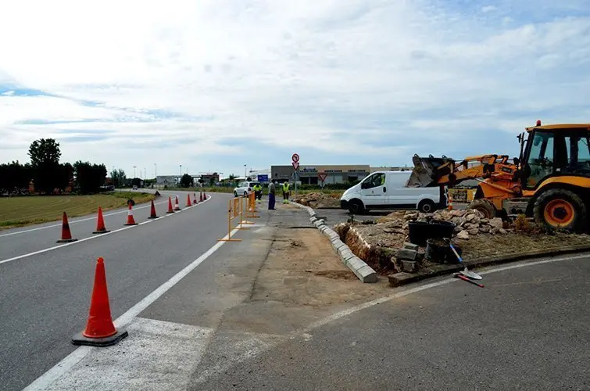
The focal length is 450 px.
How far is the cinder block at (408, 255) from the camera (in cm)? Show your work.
Endpoints: (396, 253), (417, 256)
Actual size ≈ 35.1 cm
Size in the image = sqrt((417 - 396)^2 + (256 - 253)^2) = 21 px
Distance from the camera = focal length * actual size / size in the image = 450 * 35.1 / 21 = 752.1 cm
